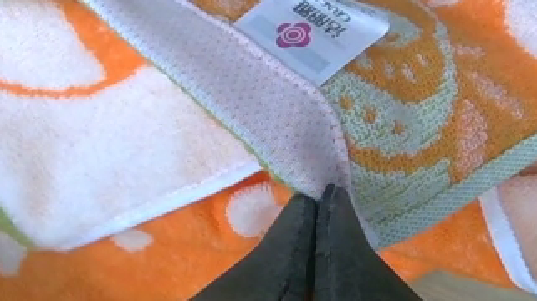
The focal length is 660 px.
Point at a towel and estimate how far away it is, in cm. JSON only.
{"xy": [116, 96], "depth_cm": 24.1}
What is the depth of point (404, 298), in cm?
8.6
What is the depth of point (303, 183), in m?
0.15
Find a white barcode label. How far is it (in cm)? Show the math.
Position in the image: (313, 29)
Edges: (257, 5), (360, 53)
Span in the image = sqrt((360 - 257)^2 + (53 - 5)^2) = 114 px
Physical span: about 3.2 cm
Distance = focal length * physical span / span in the image = 660 * 3.2 / 114 = 18.5 cm
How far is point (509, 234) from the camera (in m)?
0.20
